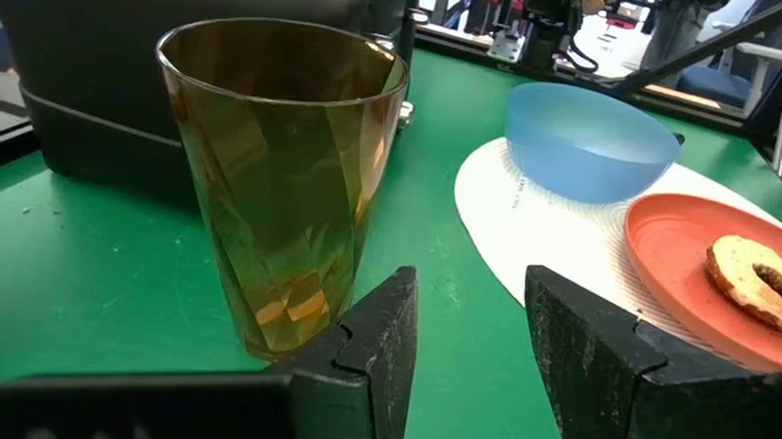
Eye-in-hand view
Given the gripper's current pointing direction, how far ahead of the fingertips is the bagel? About 7.8 in.
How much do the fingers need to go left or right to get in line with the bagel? 10.1 in right.
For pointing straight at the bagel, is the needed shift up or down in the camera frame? Down.
